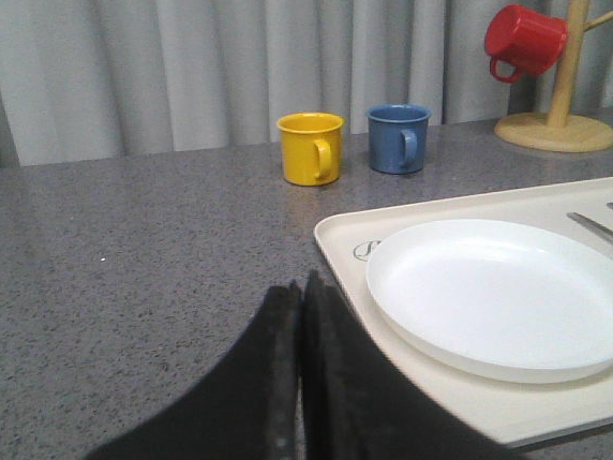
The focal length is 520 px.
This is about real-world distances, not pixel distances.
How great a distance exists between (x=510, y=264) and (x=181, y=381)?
0.274 meters

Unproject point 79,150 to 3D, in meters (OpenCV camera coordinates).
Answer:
(-0.306, -0.107, 0.709)

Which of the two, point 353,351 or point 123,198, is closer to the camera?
point 353,351

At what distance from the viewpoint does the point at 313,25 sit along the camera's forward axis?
2.356 feet

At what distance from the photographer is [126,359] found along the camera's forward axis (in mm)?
354

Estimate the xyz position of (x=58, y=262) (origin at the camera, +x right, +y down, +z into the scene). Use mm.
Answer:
(-220, 28, 472)

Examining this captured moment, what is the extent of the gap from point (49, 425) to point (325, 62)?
59.6 centimetres

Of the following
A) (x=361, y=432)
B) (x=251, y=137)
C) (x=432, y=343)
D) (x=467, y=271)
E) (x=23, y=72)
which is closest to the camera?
(x=361, y=432)

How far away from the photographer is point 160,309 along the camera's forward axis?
40.3cm

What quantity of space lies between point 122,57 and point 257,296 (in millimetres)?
439

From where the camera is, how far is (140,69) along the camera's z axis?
2.284 ft

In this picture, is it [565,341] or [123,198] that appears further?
[123,198]

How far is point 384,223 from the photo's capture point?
511 millimetres

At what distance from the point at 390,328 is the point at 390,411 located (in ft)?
1.007

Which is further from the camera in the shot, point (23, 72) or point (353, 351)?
point (23, 72)

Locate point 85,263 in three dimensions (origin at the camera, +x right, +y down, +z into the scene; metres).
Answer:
(-0.196, 0.029, 0.470)

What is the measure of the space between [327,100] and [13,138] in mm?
436

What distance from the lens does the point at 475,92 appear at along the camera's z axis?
0.810 meters

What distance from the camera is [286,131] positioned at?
590mm

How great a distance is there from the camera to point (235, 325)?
1.249 feet

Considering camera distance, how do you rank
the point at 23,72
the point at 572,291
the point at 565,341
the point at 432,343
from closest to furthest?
the point at 432,343
the point at 565,341
the point at 572,291
the point at 23,72

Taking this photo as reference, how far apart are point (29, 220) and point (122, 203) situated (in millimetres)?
93

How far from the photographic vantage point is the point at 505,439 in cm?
28.2
